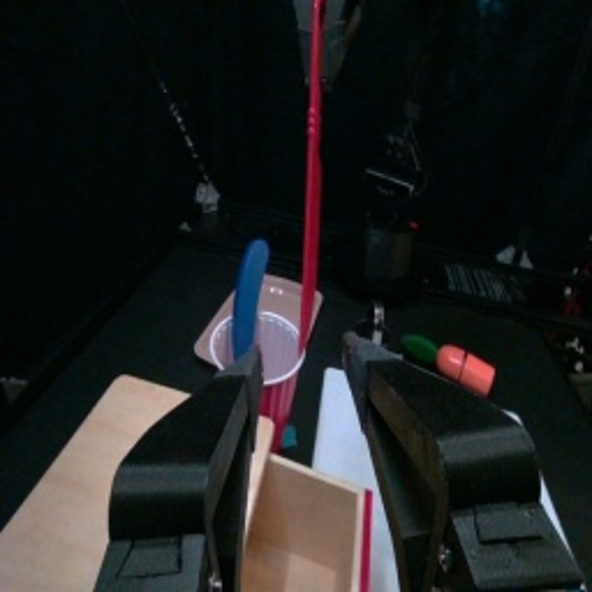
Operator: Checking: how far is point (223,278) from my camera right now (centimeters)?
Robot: 62.7
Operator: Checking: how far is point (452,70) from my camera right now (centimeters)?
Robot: 71.3
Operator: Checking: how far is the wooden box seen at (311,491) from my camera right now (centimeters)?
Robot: 28.2
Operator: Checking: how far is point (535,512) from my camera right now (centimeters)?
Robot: 7.0
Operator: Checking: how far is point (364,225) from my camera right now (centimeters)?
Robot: 66.2
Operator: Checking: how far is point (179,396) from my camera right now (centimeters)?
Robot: 29.6
